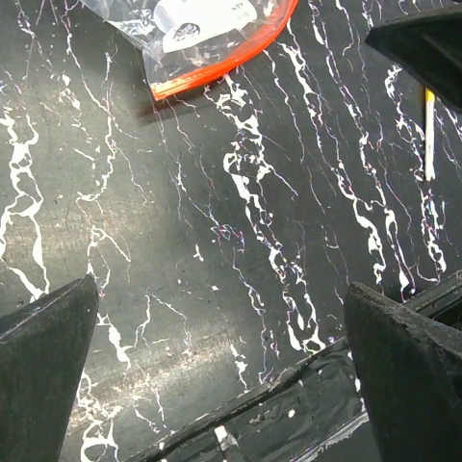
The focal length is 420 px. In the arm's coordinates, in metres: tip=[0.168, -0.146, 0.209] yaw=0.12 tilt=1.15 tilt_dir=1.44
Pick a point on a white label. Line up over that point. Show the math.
White label: at (192, 19)
Spot straight below the gripper: (93, 307)
Error right in the image ≈ 0.050 m
Error up in the image ≈ 0.232 m
Image right, in the arm's axes = (cos(yaw), sin(yaw)) = (cos(0.12), sin(0.12)) = (0.993, 0.120)
Image up, in the arm's axes = (-sin(yaw), cos(yaw)) = (-0.120, 0.993)
Move = error right * image right + error up * image up = 0.050 * (0.993, 0.120) + 0.232 * (-0.120, 0.993) = (0.022, 0.236) m
New position = tip + move = (0.168, -0.146) + (0.022, 0.236) = (0.190, 0.090) m
Length of the move = sqrt(0.022^2 + 0.236^2) = 0.237 m
Lined up before the move (within 0.02 m)? 0.237 >= 0.02, so no
